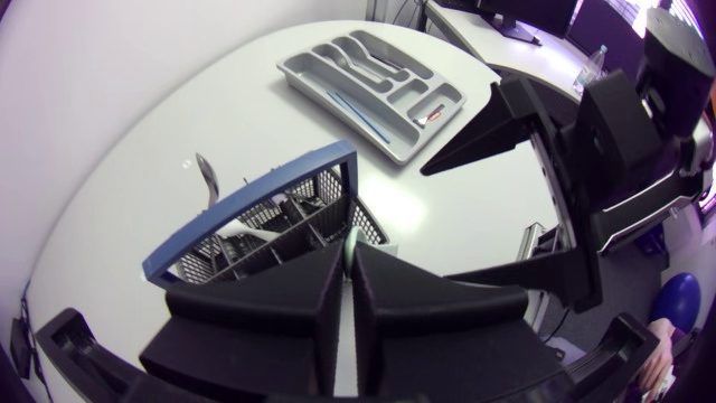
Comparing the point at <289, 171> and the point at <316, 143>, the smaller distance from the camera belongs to the point at <289, 171>.
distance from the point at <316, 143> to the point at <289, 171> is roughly 295mm
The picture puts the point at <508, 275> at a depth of 111mm.
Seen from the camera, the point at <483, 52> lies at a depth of 757mm.
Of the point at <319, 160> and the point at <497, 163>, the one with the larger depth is the point at <497, 163>.
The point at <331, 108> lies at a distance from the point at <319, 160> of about 323mm.
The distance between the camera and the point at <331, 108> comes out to 490mm.
